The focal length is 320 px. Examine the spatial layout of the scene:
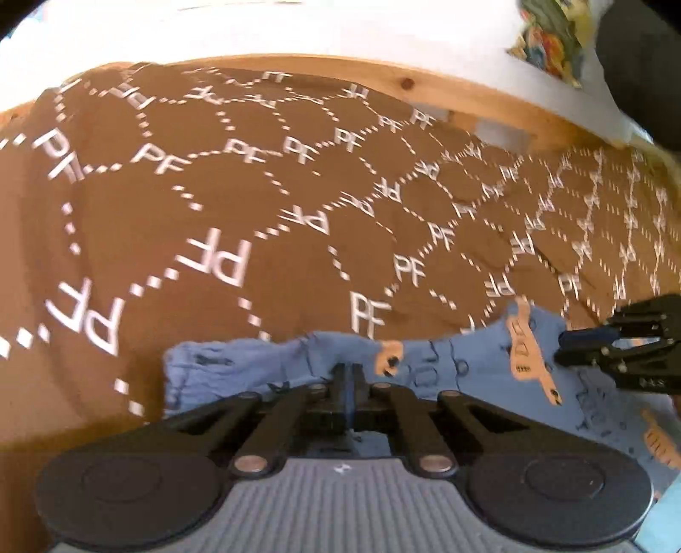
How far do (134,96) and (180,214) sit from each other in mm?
119

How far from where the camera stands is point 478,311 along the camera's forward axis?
247 mm

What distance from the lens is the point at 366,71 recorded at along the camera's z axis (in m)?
0.341

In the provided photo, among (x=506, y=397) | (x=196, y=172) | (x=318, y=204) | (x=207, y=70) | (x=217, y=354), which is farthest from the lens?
(x=207, y=70)

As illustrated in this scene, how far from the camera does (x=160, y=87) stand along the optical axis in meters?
0.176

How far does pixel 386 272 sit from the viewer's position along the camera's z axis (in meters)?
0.227

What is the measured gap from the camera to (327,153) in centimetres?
28.1

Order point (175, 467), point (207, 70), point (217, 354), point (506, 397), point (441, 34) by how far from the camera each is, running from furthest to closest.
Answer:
point (441, 34) → point (207, 70) → point (506, 397) → point (217, 354) → point (175, 467)

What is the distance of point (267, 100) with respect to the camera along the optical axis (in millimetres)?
268

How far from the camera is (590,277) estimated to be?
280 mm

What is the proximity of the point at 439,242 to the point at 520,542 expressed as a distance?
10.84 inches

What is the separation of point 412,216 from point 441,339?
141mm

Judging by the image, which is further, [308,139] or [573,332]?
[308,139]

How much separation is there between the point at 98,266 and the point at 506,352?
9.73 inches

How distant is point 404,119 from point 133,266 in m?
0.372

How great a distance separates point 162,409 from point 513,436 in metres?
0.110

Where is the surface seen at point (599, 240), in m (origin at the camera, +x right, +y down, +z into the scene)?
(0.336, -0.073, 0.312)

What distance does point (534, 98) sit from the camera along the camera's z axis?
44.3 centimetres

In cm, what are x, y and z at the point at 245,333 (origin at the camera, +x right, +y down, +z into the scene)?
(-4.4, 1.7, 13.7)

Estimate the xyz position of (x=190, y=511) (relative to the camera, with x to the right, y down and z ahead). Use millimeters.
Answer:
(-28, 39, 43)

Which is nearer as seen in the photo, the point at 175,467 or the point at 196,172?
the point at 175,467

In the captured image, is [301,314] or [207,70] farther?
[207,70]

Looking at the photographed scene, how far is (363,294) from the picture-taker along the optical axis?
0.663ft
